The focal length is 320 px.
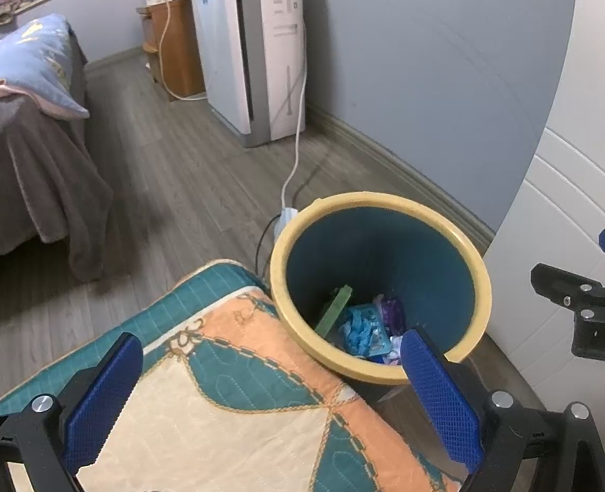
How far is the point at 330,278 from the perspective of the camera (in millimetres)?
486

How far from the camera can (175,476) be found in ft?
0.73

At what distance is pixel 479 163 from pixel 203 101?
117.6 centimetres

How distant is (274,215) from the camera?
0.79 metres

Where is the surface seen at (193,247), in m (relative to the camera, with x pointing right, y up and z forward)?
(-0.251, -0.003, 0.717)

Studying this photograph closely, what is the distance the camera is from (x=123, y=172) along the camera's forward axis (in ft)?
3.06

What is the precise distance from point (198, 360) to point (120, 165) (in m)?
0.94

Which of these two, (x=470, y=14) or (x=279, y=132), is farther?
(x=279, y=132)

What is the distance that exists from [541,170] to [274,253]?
0.38 meters

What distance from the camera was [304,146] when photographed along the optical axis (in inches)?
39.83

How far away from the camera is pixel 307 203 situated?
32.21 inches

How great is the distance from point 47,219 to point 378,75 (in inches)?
33.71

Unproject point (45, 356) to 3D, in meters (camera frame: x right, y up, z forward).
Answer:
(-0.545, -0.242, 0.497)

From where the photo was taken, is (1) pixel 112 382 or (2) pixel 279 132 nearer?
(1) pixel 112 382

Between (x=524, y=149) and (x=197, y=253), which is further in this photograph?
(x=197, y=253)

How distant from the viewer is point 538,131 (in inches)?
17.85

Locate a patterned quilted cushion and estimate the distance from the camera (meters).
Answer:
[230,442], 0.248 meters

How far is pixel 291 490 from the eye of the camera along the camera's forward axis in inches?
8.56

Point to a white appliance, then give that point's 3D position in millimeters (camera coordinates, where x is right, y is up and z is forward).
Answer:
(257, 54), at (-119, 545, 794)
